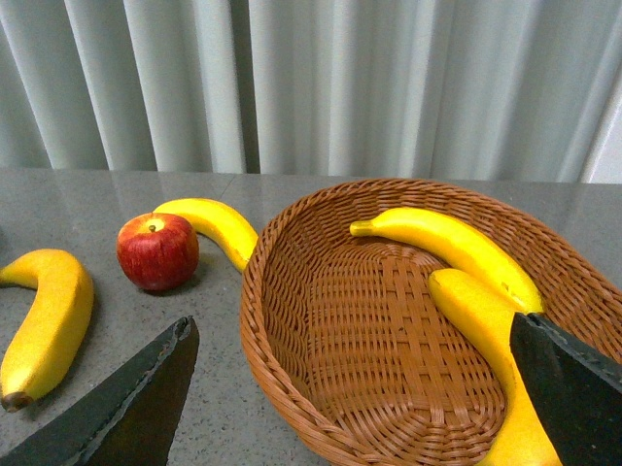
From this vantage point, how far off is point (327, 93)?
Roughly 60.4cm.

What's the straight distance from point (327, 93) over to point (97, 70)?
Roughly 34.6cm in a straight line.

Guess how far point (81, 44) is from the lens.
Point (81, 44) sits about 54.7cm away.

What's the depth to point (154, 69)?
It's roughly 57.2cm from the lens.

What is the depth value of point (97, 70)?
Roughly 57.2cm.

Point (76, 49) and point (476, 281): which one is nearer to the camera?
That would be point (476, 281).

Could you work out the distance between point (81, 44) and point (476, 281)?
~60.5cm

